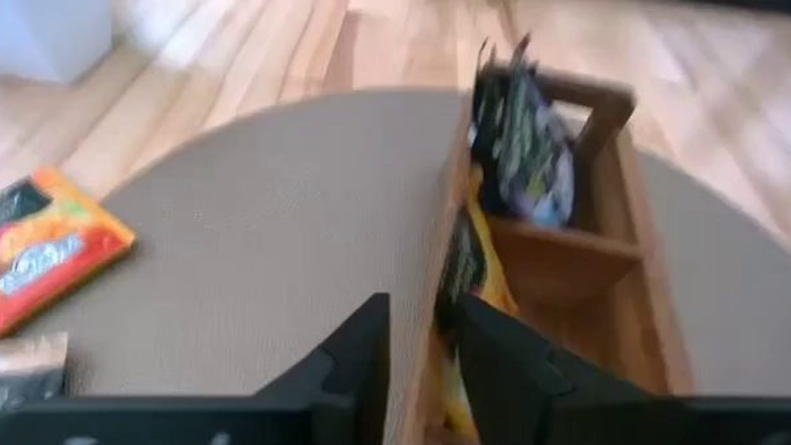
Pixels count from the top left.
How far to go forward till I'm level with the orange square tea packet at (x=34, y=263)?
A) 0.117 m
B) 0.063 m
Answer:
B
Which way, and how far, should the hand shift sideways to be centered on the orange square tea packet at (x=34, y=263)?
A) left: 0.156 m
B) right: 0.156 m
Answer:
A
